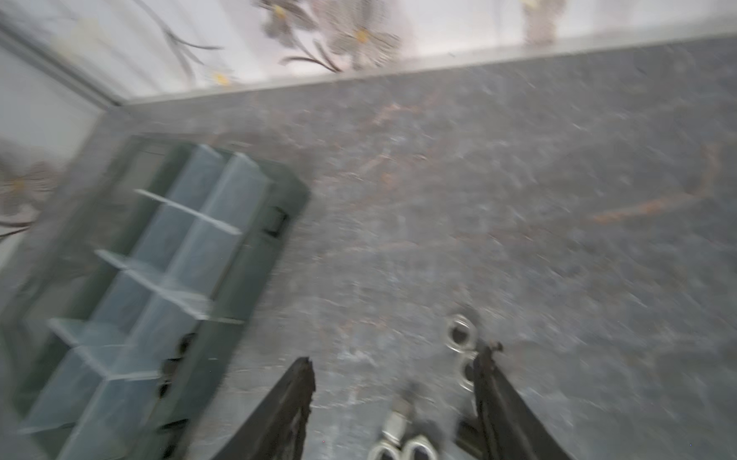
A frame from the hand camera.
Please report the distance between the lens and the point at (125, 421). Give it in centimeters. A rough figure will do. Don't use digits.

Twenty-eight centimetres

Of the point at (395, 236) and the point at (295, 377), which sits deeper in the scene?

The point at (395, 236)

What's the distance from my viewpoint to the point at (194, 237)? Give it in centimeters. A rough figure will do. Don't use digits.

Thirty-three centimetres

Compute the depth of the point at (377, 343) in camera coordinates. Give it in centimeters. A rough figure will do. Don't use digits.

Twenty-five centimetres

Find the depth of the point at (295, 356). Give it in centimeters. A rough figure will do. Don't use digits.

Twenty-eight centimetres

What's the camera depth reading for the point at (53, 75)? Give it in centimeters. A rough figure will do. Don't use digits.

Fifty-three centimetres

